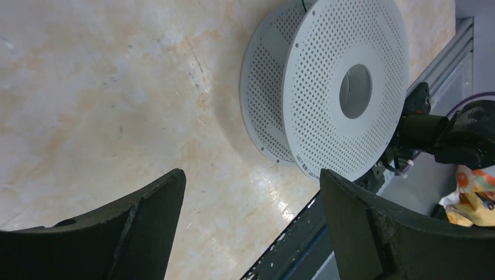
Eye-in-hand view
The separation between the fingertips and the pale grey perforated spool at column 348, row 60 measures fifteen centimetres.
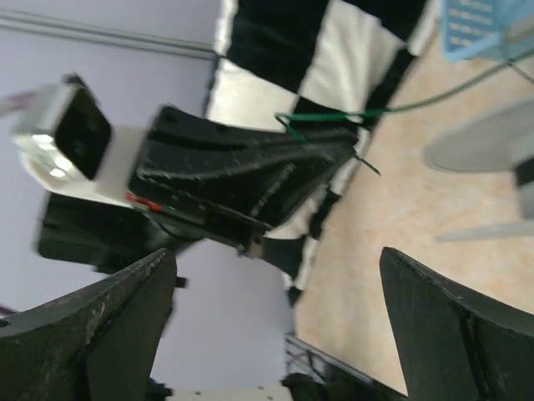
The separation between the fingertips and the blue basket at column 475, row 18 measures thirty-eight centimetres.
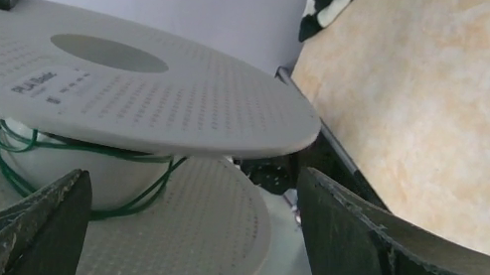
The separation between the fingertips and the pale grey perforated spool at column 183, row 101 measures three centimetres.
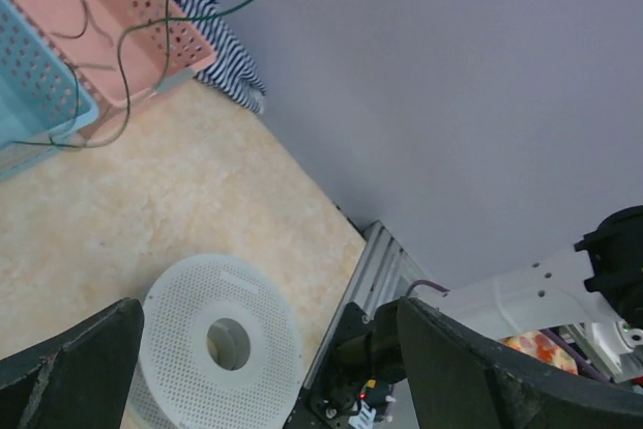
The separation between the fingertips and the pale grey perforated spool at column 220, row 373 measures thirty-one centimetres.
